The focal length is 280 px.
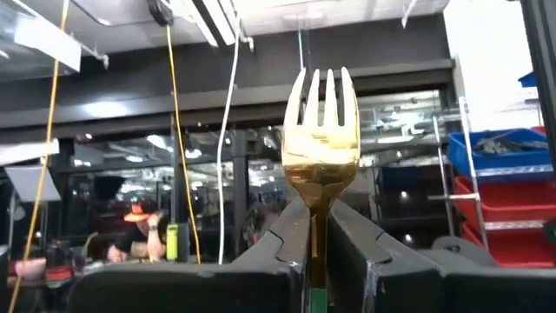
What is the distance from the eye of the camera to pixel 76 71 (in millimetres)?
3204

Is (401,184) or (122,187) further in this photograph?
(122,187)

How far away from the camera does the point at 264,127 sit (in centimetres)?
322.2

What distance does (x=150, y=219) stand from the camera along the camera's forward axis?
207.5 centimetres

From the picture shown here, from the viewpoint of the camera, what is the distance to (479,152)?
1753 mm

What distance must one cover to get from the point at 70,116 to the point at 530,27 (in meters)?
4.04

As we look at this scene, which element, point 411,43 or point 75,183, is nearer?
point 411,43

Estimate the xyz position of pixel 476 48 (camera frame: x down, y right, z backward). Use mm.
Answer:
(-1017, 1796, -2547)

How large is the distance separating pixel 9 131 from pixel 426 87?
479.0 centimetres

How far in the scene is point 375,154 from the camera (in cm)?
293.5

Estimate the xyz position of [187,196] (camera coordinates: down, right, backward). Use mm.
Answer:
(415, -1057, -3186)

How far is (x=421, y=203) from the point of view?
2768 mm

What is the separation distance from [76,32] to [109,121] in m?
0.99

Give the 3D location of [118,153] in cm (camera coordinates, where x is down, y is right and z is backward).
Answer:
(-7.4, -201.3, -347.6)

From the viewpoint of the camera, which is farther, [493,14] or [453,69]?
[453,69]

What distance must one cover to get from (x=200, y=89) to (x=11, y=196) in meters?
2.44

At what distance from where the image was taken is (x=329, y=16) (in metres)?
3.00

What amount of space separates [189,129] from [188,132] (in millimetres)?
73

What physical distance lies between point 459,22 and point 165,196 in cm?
360.5

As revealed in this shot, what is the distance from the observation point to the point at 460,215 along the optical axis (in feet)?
7.02

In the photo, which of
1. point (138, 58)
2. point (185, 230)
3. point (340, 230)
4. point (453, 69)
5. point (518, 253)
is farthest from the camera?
point (138, 58)

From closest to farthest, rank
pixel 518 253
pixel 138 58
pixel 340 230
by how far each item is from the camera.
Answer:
pixel 340 230, pixel 518 253, pixel 138 58

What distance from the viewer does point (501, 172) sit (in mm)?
1650
